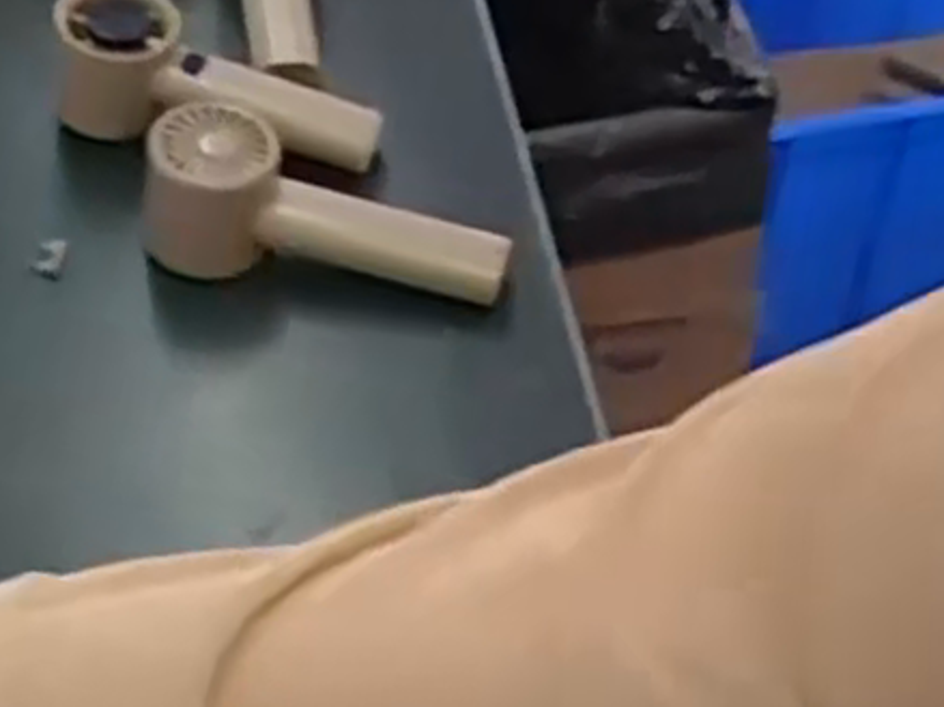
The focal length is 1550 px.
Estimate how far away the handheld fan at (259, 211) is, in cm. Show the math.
Opposite edges: (141, 208), (511, 243)
Real size: about 16.3 cm
Size in the image = sqrt((511 - 141)^2 + (243 - 208)^2) = 372 px
Depth = focal length * real size / size in the image = 1550 * 16.3 / 372 = 67.9 cm
